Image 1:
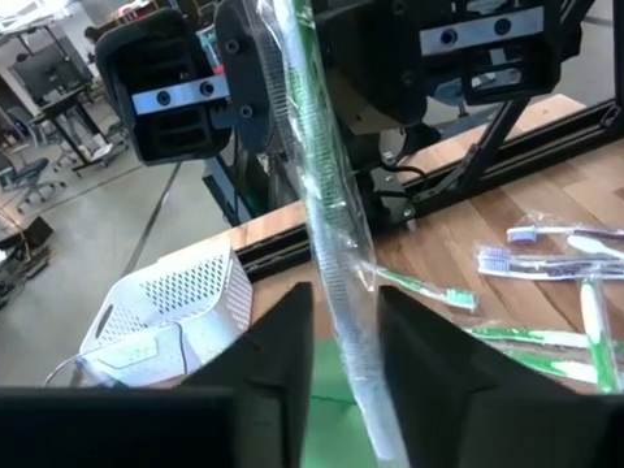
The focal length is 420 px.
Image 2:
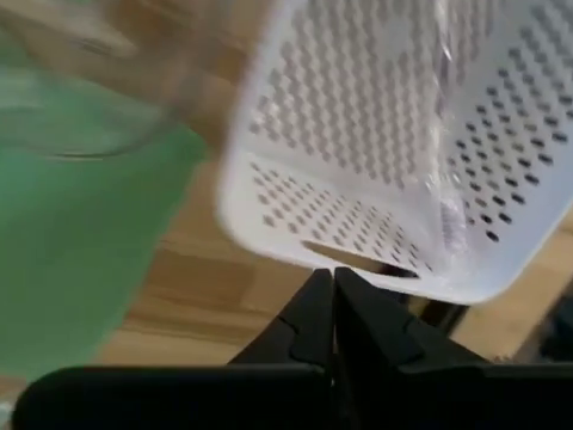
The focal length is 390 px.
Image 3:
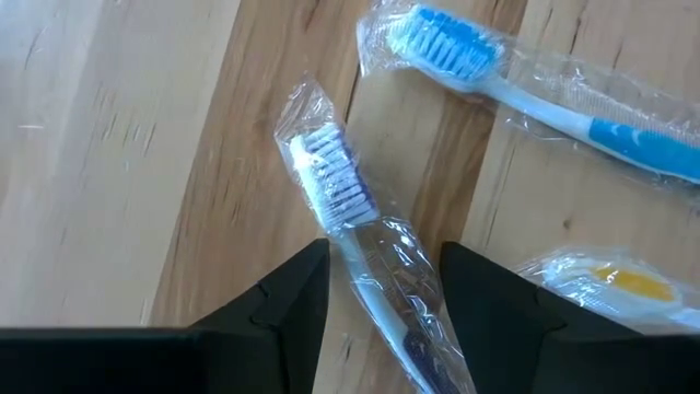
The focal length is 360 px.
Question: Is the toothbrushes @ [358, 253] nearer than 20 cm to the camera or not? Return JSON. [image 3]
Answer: {"answer": true}

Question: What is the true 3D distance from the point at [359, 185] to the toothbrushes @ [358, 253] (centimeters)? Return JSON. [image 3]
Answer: {"answer_cm": 2}

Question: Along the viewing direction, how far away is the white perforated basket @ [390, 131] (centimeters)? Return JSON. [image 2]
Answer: {"answer_cm": 21}

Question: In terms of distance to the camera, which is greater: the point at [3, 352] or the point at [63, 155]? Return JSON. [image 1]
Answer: {"answer": "point at [63, 155]"}

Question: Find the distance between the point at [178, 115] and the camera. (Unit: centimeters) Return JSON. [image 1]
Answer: {"answer_cm": 20}

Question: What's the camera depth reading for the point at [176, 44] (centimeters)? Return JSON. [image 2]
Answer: {"answer_cm": 17}

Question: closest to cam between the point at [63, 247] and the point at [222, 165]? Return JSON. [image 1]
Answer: {"answer": "point at [222, 165]"}

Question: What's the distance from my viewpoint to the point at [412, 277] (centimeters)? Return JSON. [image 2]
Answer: {"answer_cm": 17}

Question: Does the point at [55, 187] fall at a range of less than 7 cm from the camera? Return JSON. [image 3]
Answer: {"answer": false}

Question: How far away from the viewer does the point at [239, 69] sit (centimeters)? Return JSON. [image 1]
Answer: {"answer_cm": 17}

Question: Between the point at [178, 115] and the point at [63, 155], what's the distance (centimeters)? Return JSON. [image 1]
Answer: {"answer_cm": 604}

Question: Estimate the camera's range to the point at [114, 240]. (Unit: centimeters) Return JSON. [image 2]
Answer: {"answer_cm": 20}

